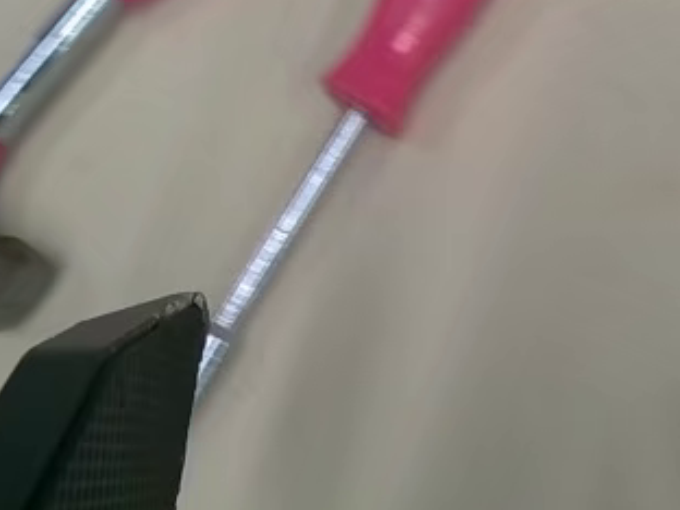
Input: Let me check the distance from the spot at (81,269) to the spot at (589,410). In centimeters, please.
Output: 10.8 centimeters
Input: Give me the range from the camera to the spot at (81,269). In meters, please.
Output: 0.187 meters
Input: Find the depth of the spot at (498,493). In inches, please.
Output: 6.1 inches
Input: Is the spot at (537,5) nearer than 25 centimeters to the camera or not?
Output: yes
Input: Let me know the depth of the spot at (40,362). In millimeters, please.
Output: 75 millimeters
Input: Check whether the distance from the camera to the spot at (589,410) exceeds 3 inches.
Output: yes
